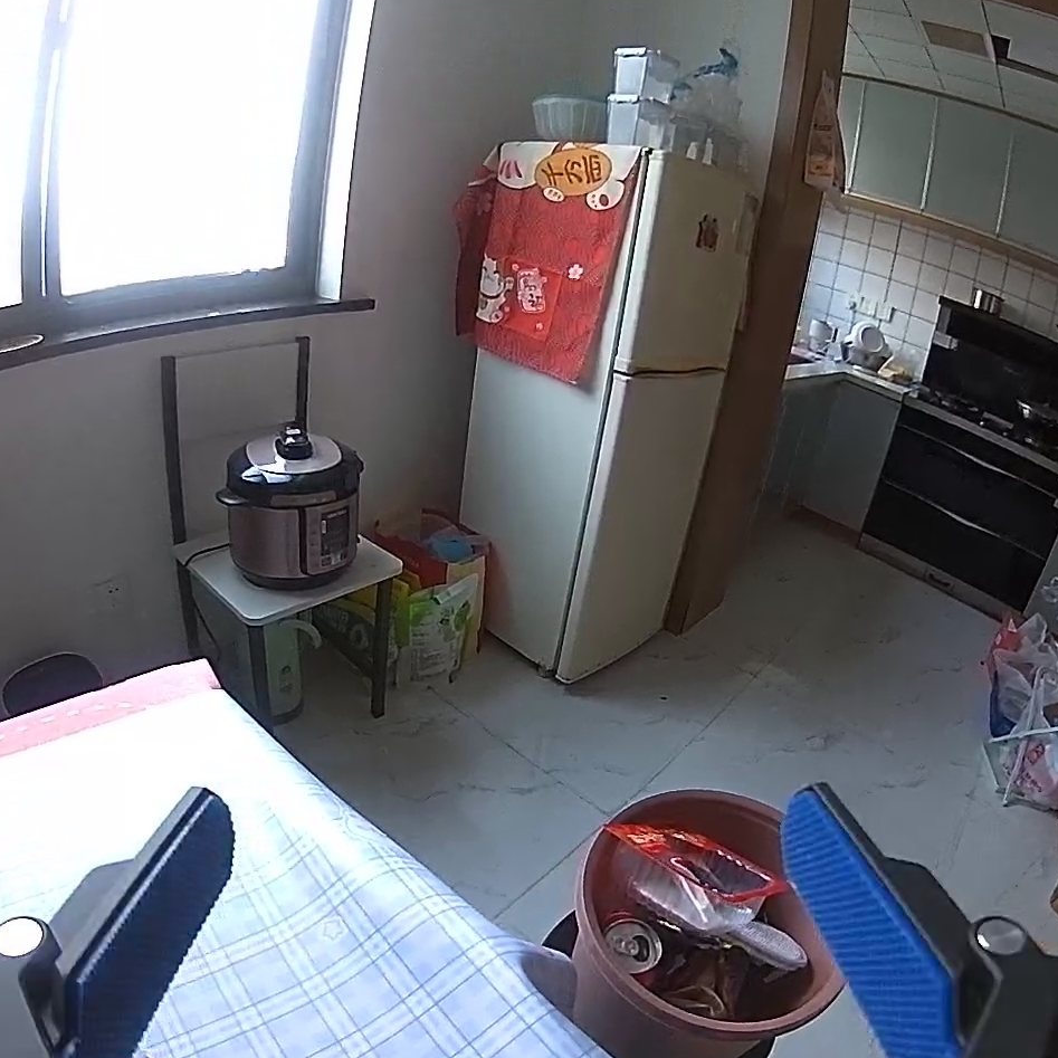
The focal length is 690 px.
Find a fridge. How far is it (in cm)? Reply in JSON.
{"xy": [580, 479], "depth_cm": 159.7}
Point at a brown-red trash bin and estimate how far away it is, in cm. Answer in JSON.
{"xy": [674, 1049], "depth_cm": 46.8}
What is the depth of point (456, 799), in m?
1.491
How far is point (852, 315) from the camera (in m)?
3.105
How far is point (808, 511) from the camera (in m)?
3.186
